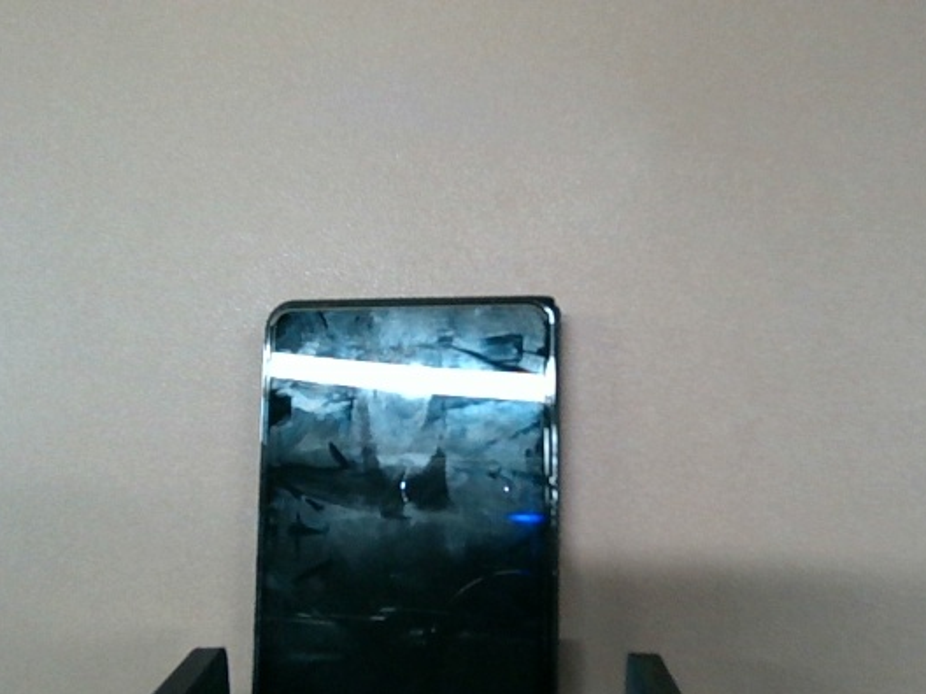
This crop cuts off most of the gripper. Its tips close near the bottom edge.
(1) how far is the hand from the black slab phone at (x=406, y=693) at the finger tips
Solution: 0.4 inches.
